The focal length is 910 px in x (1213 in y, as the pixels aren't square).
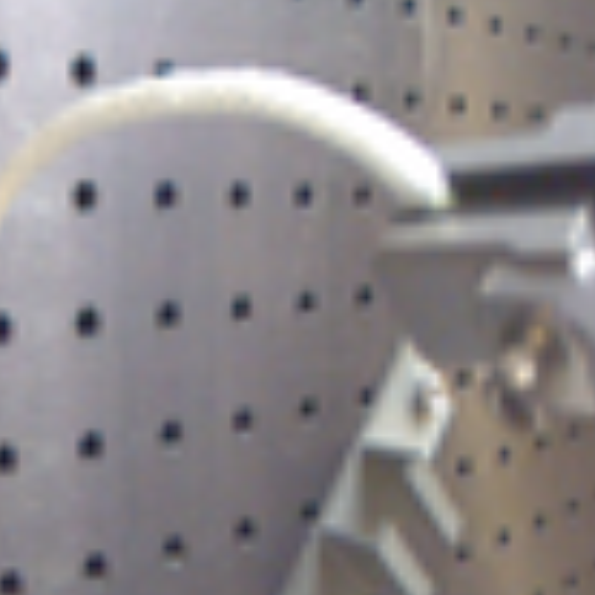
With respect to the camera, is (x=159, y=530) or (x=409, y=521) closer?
(x=159, y=530)

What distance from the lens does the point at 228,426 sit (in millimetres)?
264

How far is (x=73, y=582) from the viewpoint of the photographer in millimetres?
232

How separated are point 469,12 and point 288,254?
11.2 centimetres

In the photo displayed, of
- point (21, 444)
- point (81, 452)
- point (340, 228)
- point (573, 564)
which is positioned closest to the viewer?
point (21, 444)

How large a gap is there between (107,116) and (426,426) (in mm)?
179

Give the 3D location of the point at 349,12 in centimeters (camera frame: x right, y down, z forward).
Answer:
(1.7, -7.0, 29.1)

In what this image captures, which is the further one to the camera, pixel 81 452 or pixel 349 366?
pixel 349 366

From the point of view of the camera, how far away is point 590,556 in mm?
393

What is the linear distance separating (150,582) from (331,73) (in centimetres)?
13.1

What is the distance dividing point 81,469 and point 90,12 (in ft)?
0.299

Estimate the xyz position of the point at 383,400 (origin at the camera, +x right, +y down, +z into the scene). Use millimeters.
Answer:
(28, 26, 299)

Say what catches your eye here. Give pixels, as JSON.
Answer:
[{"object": "cable", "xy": [133, 107]}, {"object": "fixture", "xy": [375, 530]}]

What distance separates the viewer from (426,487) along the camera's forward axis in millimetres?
276

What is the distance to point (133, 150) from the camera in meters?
0.242

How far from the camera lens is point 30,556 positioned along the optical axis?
22.3cm

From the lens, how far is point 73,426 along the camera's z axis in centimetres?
23.1

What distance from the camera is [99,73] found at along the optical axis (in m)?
0.234
